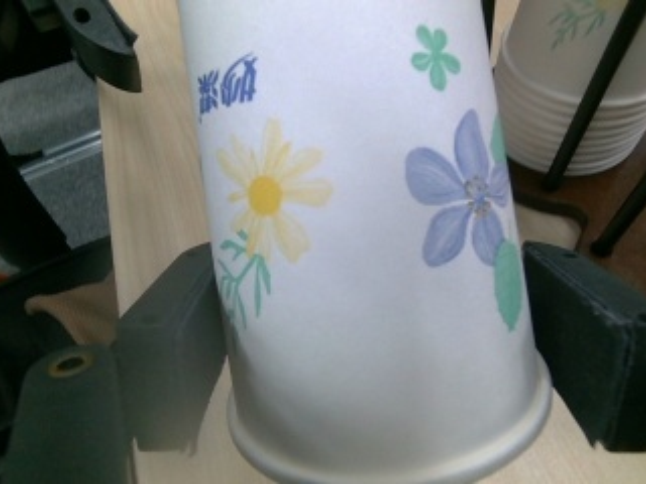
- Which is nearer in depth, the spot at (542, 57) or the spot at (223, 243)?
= spot at (223, 243)
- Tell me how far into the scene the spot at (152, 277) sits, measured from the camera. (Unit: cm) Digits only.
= 22.5
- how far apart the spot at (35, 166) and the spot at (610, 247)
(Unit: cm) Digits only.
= 158.5
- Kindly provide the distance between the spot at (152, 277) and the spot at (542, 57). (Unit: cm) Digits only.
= 20.2
